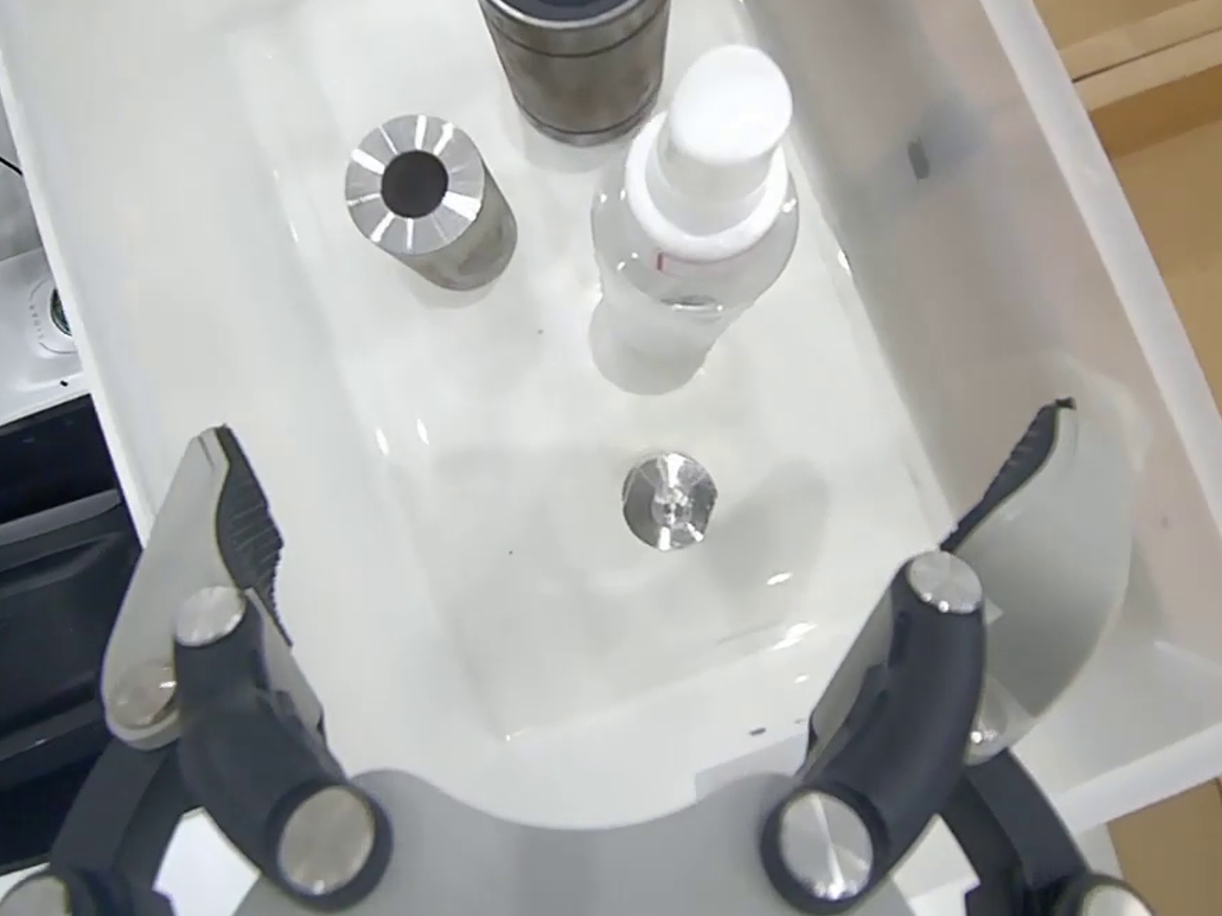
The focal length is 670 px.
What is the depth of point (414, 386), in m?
0.220
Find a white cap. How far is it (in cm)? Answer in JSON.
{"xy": [706, 169], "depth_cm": 8.3}
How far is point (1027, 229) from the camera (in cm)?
13.6
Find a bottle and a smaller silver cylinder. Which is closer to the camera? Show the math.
Bottle: pixel (693, 230), depth ~ 10.1 cm
Smaller silver cylinder: pixel (422, 195), depth ~ 17.3 cm
Comparison: 10.1 < 17.3
Closer: bottle
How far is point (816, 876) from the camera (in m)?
0.053
